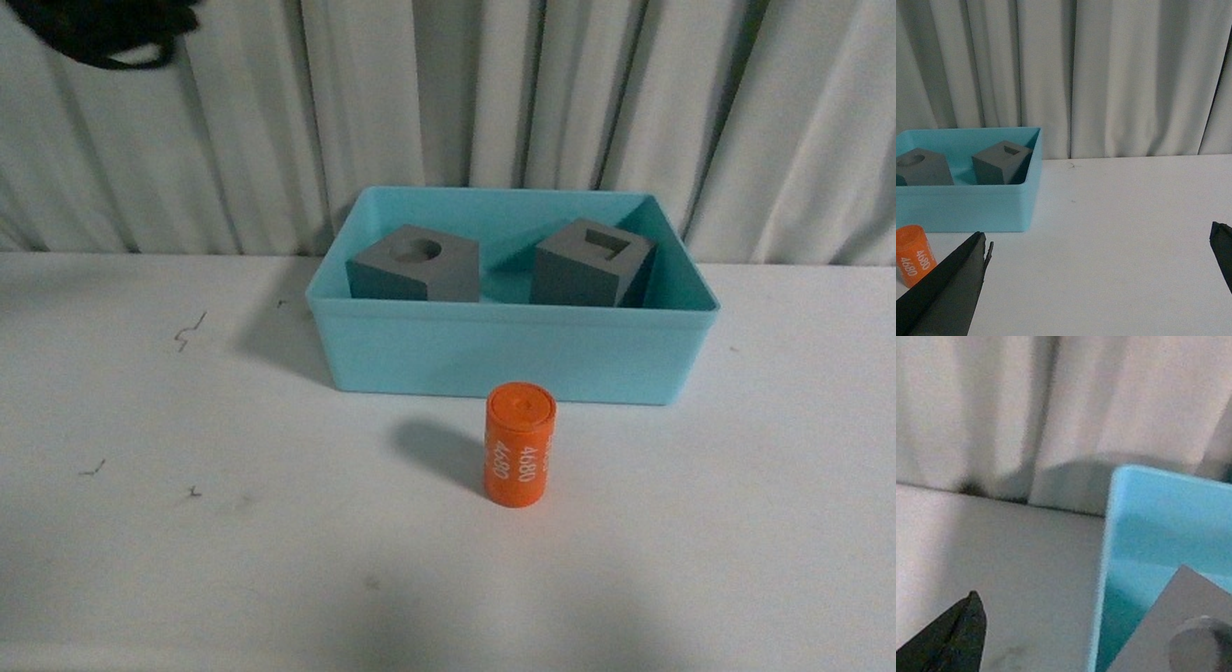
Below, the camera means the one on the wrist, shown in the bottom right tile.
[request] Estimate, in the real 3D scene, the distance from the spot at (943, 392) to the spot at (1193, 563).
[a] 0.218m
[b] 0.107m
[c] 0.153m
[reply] a
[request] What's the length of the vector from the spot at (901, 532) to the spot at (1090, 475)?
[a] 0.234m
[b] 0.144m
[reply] b
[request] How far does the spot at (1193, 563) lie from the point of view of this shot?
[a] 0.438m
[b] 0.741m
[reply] a
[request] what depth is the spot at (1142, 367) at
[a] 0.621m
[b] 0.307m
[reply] b
